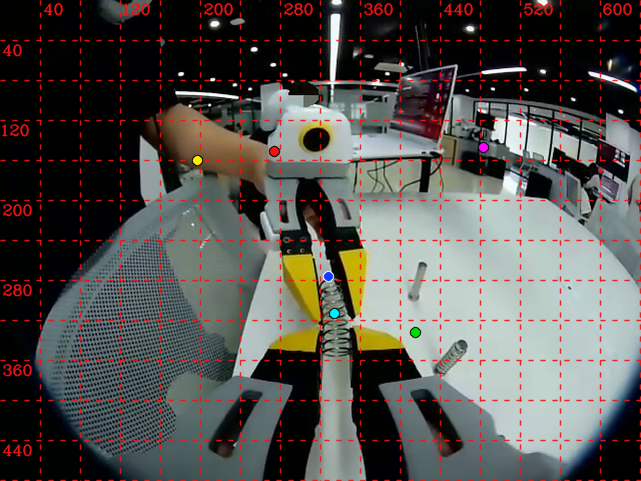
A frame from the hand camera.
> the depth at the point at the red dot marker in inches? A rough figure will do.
7 inches.
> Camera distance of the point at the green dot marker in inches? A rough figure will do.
9 inches.
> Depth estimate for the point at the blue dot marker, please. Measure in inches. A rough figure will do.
13 inches.
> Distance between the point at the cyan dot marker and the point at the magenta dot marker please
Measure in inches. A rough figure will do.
227 inches.
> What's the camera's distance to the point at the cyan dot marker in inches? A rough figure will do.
5 inches.
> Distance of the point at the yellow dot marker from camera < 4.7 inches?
No.
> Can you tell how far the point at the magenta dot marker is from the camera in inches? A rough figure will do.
153 inches.
